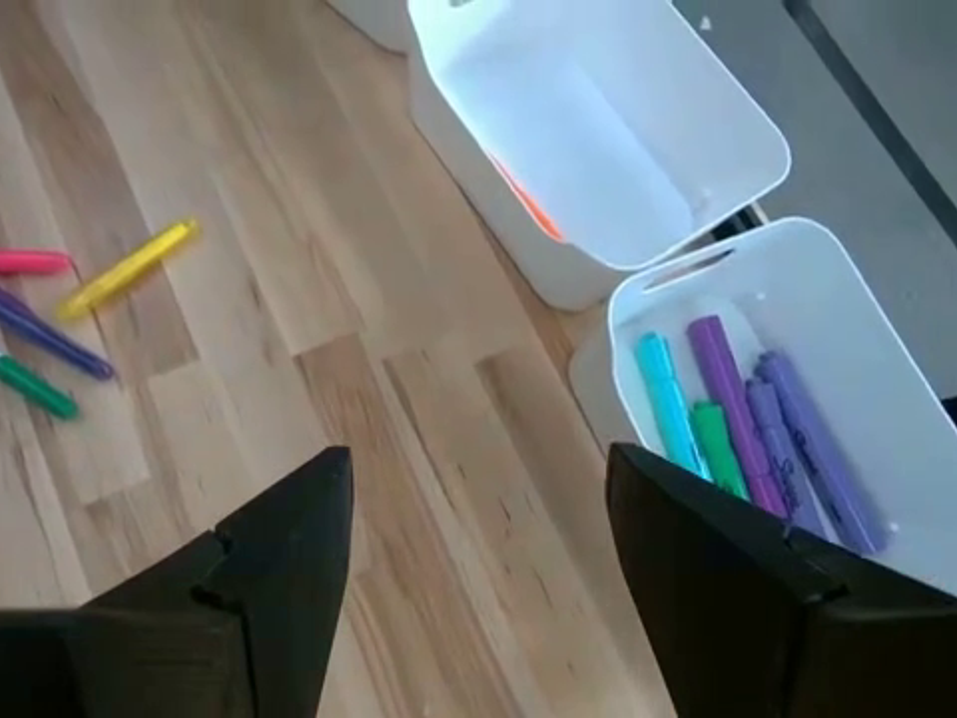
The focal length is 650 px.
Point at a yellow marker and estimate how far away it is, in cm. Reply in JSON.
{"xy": [110, 282], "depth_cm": 34.2}
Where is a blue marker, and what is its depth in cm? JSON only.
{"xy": [668, 401], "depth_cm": 35.3}
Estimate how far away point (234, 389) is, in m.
0.342
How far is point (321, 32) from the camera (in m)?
0.417
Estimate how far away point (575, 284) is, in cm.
34.0
